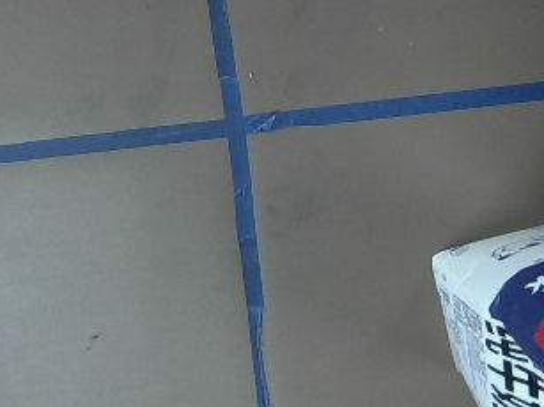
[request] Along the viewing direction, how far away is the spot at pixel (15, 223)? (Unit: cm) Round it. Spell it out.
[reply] forty-six centimetres
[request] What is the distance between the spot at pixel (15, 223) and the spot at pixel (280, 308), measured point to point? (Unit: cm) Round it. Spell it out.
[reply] sixteen centimetres
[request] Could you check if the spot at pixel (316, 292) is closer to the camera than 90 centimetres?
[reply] yep
